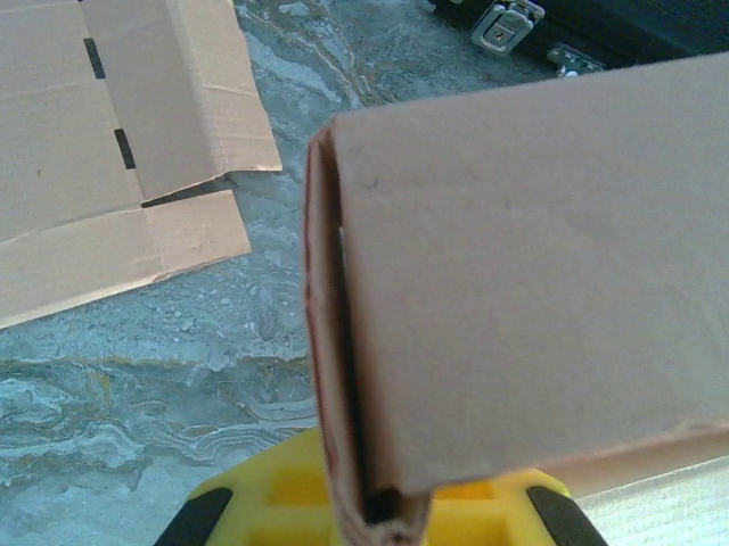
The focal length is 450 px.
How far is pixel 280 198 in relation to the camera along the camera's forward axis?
0.248 metres

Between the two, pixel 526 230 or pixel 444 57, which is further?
pixel 444 57

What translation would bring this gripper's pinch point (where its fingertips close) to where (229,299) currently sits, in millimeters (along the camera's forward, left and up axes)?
(146, 77, 21)

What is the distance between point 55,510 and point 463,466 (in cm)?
25.7

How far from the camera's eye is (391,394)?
4.8cm

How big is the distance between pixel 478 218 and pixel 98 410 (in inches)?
9.38

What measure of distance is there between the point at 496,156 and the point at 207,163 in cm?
18.5

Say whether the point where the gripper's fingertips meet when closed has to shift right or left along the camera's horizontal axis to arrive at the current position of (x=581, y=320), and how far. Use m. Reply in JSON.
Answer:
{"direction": "right", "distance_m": 0.022}

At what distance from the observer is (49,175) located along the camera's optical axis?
0.207 metres

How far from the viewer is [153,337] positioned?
230 mm

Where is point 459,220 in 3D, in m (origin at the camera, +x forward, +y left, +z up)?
(0.054, -0.011, 0.006)

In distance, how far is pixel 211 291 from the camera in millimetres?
237

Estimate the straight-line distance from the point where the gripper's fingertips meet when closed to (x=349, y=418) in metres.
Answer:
0.044

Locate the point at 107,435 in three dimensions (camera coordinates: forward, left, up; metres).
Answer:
(0.224, 0.133, -0.082)

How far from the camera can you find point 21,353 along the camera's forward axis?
8.53 inches

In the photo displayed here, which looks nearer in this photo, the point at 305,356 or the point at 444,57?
the point at 305,356

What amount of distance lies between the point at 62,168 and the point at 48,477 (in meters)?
0.150

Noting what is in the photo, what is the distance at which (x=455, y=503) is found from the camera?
0.058m

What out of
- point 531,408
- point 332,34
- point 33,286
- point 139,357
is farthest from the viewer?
point 332,34

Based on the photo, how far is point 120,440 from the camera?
0.737 ft

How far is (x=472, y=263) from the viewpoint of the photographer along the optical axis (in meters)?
0.052

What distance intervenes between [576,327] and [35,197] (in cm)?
24.0

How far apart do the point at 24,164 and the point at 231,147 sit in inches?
3.70

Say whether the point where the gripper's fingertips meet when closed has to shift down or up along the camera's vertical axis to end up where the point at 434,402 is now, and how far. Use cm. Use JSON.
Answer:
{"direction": "up", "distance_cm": 2.1}

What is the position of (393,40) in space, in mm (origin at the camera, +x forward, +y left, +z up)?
(266, -14, 140)

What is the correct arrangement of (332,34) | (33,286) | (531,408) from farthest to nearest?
(332,34), (33,286), (531,408)
